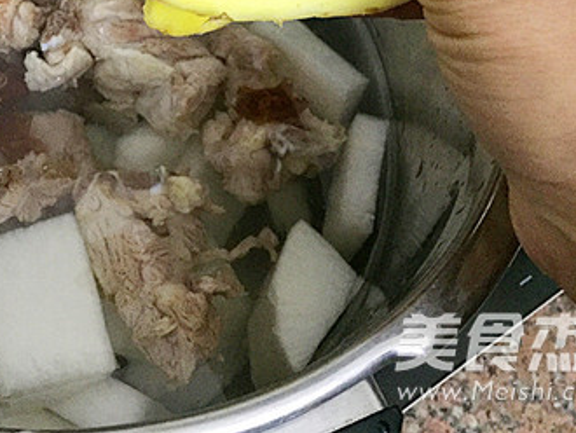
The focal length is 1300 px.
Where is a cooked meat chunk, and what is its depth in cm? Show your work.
Pixel: (156, 266)
Opposite edges: (114, 173), (199, 362)
Size in the image = √((199 - 114)² + (362 - 173)²) = 207 px
Real size ≈ 5.9 cm
Depth = focal length · real size / size in the image = 1300 · 5.9 / 207 = 37.1 cm
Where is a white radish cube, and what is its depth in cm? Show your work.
Pixel: (41, 311)
Opposite edges: (25, 227), (67, 418)
Size in the image = √((67 - 25)² + (418 - 227)²) = 196 px
Real size ≈ 5.4 cm
Depth = focal length · real size / size in the image = 1300 · 5.4 / 196 = 35.8 cm
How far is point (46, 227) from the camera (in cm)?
37.9
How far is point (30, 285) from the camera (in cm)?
36.8
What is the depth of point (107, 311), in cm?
36.9
